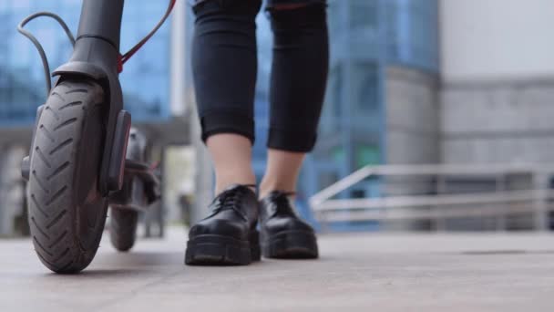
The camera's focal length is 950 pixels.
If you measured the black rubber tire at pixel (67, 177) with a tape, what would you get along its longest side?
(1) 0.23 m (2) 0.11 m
1

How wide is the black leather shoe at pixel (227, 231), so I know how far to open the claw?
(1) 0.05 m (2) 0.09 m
2

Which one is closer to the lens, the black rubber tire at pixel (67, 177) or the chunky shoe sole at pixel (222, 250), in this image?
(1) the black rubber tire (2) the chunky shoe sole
1

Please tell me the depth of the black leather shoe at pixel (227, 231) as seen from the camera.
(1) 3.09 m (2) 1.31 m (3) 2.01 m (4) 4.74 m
2

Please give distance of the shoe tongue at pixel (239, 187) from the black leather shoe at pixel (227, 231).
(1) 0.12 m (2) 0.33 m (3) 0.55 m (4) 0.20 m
1

